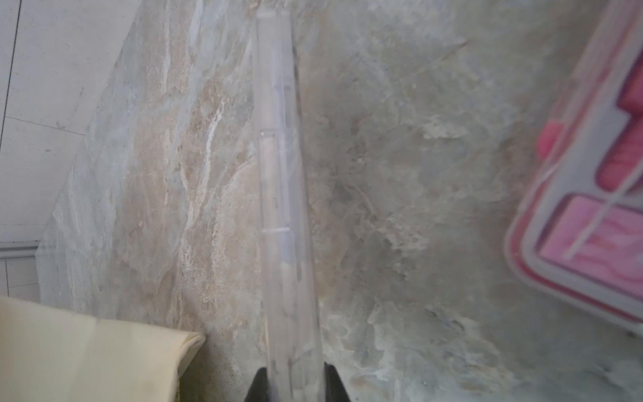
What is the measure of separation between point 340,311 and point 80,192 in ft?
1.40

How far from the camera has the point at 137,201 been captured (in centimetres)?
25.1

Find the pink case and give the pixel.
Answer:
[616,205]

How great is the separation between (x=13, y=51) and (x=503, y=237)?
1.450 ft

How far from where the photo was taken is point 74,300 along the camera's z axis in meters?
0.36

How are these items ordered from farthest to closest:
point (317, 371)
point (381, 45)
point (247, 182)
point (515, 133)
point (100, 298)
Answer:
point (100, 298) > point (247, 182) > point (381, 45) > point (515, 133) > point (317, 371)

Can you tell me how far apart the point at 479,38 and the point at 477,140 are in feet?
0.11

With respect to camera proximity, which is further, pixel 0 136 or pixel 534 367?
pixel 0 136

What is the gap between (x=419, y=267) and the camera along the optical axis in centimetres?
11.1

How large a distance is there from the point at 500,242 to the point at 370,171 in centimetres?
5.4

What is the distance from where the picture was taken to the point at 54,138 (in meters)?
0.34

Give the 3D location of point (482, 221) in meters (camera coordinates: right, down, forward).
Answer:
(0.056, 0.007, 0.101)

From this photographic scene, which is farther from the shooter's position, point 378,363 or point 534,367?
point 378,363

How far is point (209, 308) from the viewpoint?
7.19 inches

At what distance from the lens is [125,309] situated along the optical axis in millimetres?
261

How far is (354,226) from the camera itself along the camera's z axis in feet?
0.41

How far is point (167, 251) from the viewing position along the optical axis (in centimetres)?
21.7

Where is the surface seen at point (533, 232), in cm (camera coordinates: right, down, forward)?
(6.8, 1.0, 9.4)
